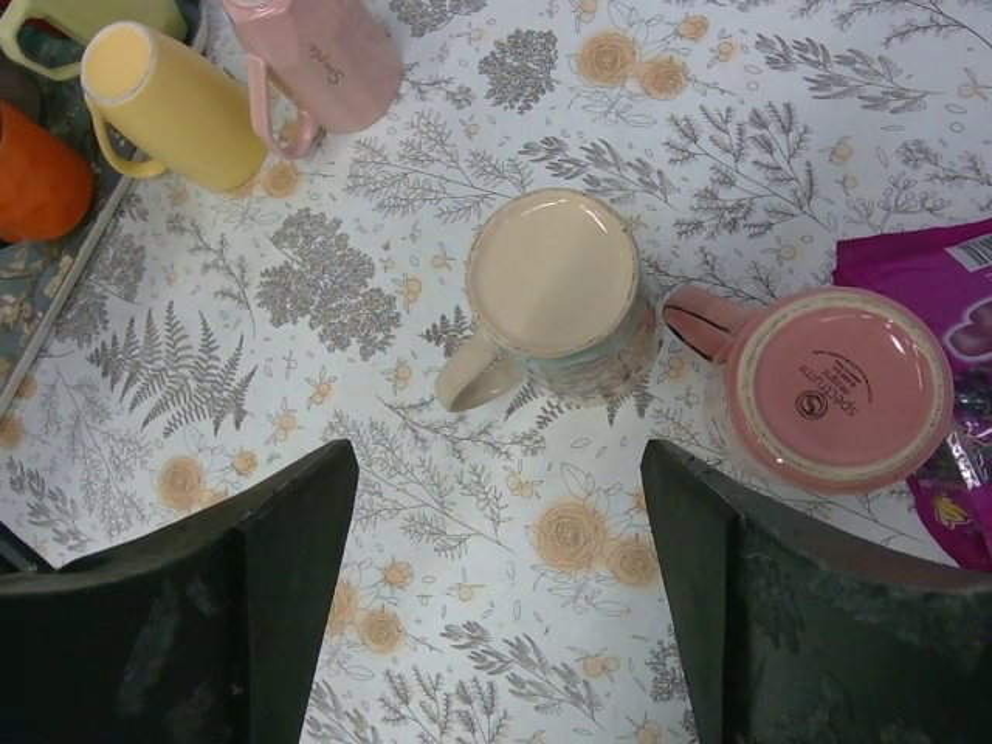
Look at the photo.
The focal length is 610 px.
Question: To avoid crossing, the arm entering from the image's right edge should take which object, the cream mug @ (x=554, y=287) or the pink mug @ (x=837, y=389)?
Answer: The pink mug.

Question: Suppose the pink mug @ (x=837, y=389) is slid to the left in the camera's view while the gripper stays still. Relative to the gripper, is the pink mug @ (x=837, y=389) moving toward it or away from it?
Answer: Toward it.

